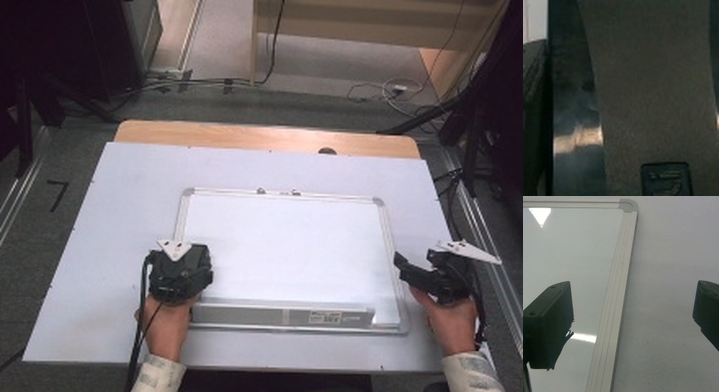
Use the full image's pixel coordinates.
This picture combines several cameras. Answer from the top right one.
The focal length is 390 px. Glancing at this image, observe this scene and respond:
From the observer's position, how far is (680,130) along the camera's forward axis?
0.08m

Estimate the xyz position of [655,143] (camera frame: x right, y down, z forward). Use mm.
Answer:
(7, 9, 81)

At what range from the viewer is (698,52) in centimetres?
8.9

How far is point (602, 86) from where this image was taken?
86mm

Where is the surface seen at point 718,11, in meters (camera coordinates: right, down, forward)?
(0.024, -0.021, 0.094)

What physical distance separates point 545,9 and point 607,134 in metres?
0.07

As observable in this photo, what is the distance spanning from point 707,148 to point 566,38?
0.04 m

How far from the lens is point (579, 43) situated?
3.52 inches

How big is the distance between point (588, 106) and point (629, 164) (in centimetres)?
1.5

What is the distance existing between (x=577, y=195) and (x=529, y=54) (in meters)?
0.03

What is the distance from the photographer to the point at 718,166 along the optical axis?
8.0 centimetres

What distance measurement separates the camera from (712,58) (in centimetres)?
8.9

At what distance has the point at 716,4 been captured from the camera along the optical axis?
95mm

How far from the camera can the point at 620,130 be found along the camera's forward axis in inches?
3.22
